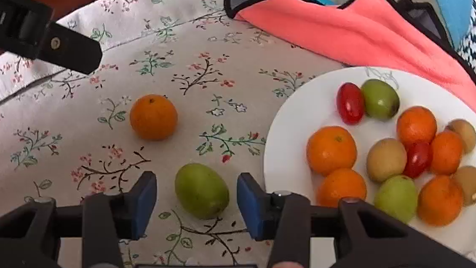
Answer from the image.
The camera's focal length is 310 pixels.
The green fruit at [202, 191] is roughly 0.034m across.
